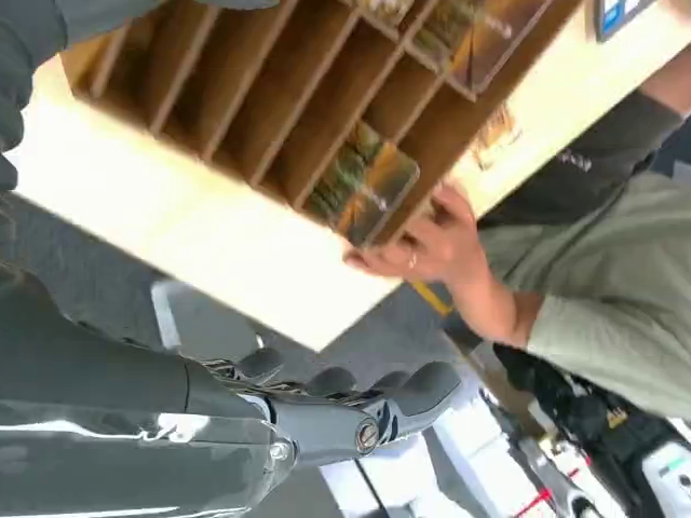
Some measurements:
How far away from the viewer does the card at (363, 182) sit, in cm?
24.6 cm.

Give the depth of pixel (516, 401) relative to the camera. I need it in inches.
It's roughly 89.6 in from the lens.

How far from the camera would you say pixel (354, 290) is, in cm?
Estimated at 54.0 cm.

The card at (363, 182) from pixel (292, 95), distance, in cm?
I'd say 5.7 cm.

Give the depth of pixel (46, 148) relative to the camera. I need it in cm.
I'd estimate 26.9 cm.

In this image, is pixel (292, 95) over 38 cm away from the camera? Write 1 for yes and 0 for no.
0

